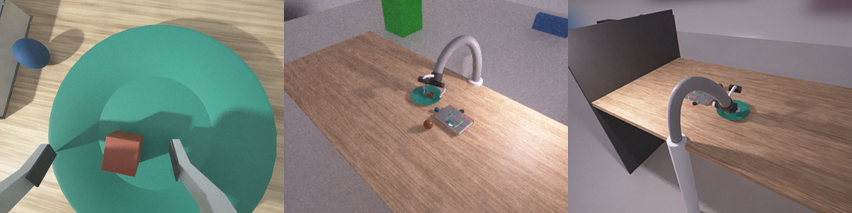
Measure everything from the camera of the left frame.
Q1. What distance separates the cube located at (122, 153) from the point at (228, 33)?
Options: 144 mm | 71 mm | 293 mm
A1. 144 mm

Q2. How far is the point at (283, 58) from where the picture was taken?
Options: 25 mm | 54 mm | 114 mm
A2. 114 mm

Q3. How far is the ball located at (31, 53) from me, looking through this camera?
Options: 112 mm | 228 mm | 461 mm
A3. 112 mm

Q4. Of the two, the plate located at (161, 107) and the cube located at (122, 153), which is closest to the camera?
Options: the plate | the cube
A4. the cube

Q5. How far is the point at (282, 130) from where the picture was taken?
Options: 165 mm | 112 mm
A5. 112 mm

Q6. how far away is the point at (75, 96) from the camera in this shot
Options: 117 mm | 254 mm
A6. 117 mm

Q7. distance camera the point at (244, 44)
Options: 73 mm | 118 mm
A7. 118 mm

